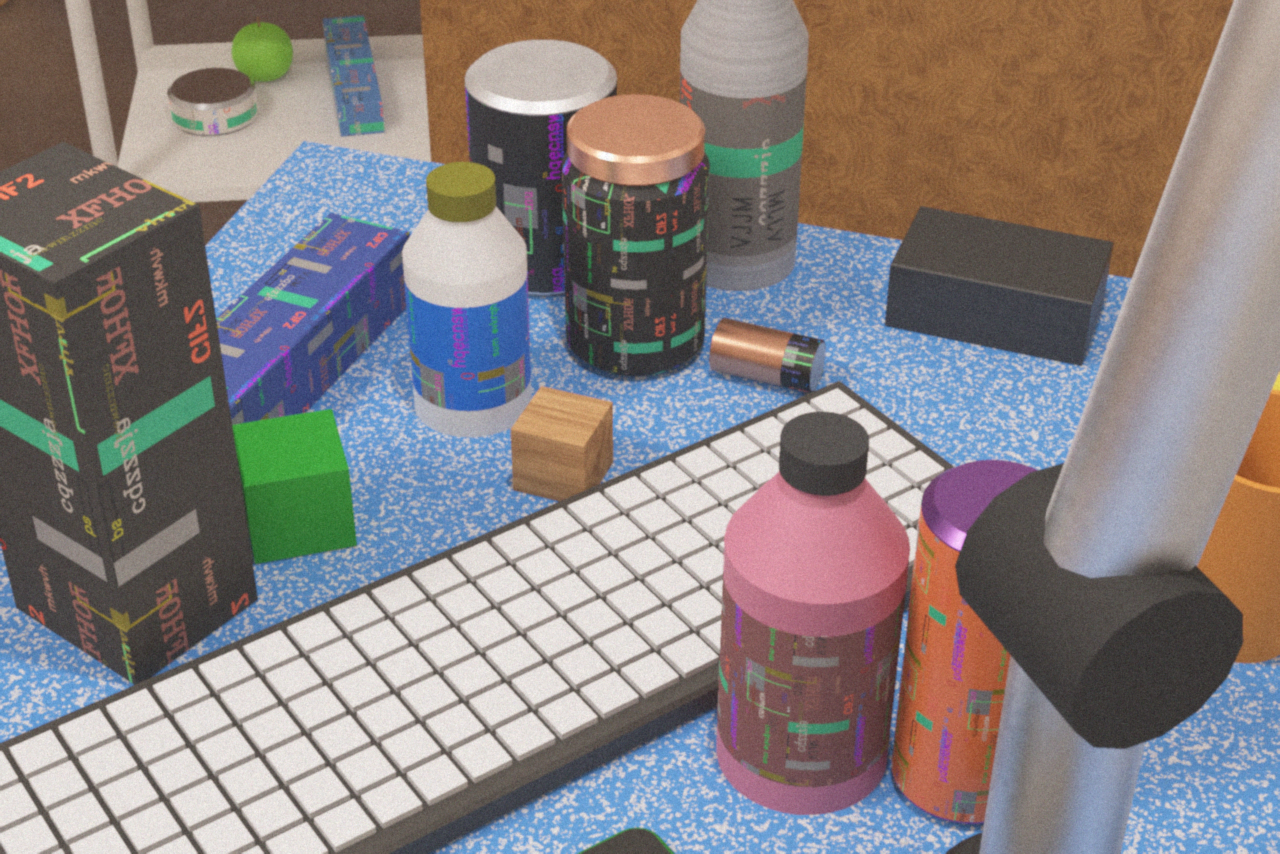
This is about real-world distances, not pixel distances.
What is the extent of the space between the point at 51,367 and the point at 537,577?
21.6cm

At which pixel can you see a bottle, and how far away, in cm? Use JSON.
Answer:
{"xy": [811, 625], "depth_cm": 67.9}

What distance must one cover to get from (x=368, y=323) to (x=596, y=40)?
0.377m

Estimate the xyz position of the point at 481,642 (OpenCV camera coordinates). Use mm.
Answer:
(-62, 85, 784)

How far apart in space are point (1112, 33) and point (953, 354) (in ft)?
0.981

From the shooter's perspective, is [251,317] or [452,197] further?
[251,317]

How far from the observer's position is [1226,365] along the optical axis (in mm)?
510

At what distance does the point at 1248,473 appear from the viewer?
805 millimetres

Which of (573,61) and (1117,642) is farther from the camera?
(573,61)

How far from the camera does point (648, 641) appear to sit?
2.585 ft

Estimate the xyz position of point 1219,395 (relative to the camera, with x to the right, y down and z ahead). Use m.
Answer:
(0.149, -0.008, 0.515)

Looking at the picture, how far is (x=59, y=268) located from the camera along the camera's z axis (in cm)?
67.8

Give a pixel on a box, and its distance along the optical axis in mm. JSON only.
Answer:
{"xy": [114, 416], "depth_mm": 720}

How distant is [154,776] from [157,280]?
0.180m

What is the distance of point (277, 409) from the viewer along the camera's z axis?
906mm

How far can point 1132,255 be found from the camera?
124.3 cm

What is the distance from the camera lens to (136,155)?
1.904 meters

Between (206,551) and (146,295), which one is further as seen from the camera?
(206,551)

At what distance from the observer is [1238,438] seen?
0.527 metres
